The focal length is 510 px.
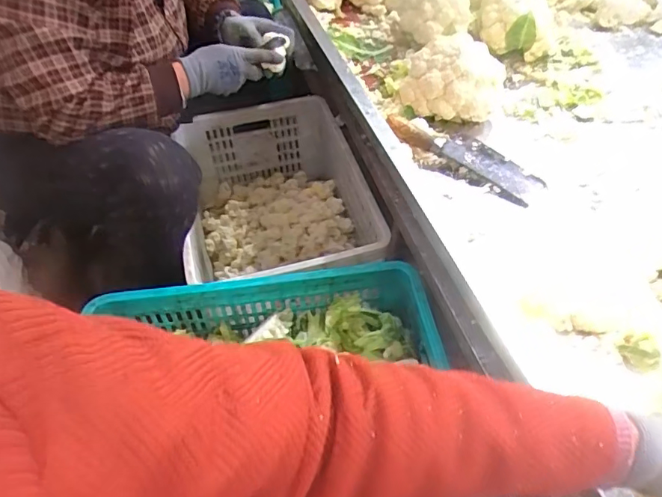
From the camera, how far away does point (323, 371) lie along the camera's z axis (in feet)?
1.081

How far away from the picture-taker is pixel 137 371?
225mm

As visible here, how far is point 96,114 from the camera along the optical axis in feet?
2.571

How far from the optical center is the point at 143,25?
0.876 metres

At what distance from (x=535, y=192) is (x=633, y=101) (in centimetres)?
35.8

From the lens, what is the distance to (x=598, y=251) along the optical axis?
0.706m

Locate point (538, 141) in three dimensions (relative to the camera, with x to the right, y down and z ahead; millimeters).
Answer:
(373, -192, 913)

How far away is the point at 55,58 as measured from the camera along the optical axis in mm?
751

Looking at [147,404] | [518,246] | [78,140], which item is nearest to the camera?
[147,404]

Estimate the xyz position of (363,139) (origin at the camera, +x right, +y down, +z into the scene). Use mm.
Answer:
(58, -195, 919)

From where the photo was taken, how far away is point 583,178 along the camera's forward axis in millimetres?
830

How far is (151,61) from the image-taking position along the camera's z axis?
0.895m

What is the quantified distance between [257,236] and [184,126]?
1.024 feet

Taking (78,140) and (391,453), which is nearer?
(391,453)

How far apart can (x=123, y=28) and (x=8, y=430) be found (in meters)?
0.855

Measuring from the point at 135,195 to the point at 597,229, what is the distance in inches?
26.36

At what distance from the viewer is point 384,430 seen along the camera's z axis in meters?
0.322

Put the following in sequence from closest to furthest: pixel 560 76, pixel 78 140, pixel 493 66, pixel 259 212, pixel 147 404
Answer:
pixel 147 404 → pixel 78 140 → pixel 493 66 → pixel 560 76 → pixel 259 212

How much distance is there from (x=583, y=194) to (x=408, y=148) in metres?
0.288

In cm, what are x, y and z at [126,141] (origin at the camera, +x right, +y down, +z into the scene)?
(-28.9, -15.2, 73.2)

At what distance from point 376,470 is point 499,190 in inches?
23.12

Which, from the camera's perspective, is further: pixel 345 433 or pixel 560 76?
pixel 560 76

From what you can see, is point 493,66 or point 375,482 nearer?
point 375,482
